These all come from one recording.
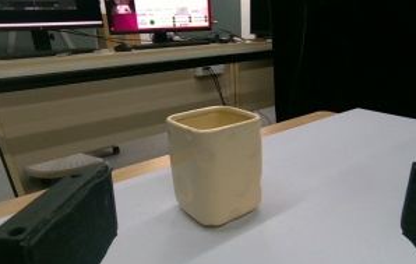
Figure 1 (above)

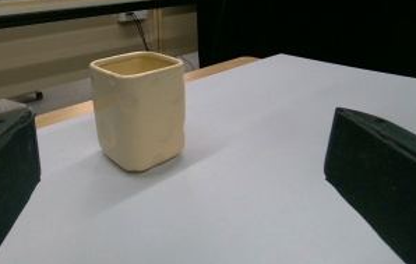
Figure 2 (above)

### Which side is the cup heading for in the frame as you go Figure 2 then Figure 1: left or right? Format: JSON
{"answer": "right"}

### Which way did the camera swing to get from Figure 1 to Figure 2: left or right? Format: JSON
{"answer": "right"}

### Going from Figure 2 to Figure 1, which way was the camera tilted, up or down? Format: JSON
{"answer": "up"}

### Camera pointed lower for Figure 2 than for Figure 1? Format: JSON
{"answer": "yes"}

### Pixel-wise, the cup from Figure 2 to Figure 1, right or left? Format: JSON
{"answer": "right"}

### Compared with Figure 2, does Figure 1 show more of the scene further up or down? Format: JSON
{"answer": "up"}

